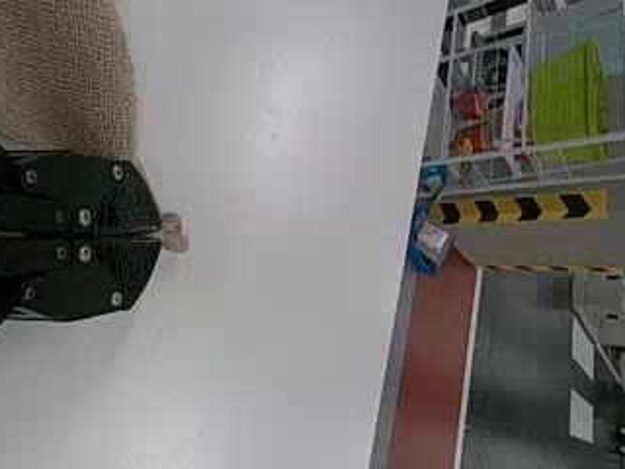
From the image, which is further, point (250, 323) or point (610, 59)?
point (610, 59)

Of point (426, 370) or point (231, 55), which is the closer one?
point (231, 55)

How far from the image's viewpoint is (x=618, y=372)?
9293mm

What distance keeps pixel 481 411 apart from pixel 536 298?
1753mm

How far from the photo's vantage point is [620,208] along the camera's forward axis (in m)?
1.821

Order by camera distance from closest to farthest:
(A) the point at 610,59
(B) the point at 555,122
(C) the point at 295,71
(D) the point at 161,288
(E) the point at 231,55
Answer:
(D) the point at 161,288
(E) the point at 231,55
(C) the point at 295,71
(B) the point at 555,122
(A) the point at 610,59

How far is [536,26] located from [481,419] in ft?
8.164

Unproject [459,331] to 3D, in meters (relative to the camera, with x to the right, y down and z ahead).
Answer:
(0.940, 0.619, 2.733)

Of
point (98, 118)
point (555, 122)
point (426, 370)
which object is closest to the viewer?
point (98, 118)

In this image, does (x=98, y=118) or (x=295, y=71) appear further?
(x=295, y=71)

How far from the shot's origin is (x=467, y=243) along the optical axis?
2511mm

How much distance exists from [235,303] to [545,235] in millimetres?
2293

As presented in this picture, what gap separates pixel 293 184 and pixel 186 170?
0.086 m

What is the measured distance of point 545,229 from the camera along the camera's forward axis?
2.128 metres

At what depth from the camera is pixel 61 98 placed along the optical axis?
0.547 feet

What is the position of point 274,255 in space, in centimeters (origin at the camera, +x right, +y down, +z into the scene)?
(-2.5, 1.3, 27.5)

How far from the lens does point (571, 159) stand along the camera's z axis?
146.1 centimetres

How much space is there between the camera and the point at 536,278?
4299 millimetres

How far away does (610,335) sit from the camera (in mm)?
7078

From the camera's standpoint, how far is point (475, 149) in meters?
1.603

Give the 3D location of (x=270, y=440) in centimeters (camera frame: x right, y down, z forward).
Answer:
(-2.7, 13.0, 26.5)

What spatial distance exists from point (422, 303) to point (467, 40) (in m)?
1.577

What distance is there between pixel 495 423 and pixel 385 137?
11.277 ft
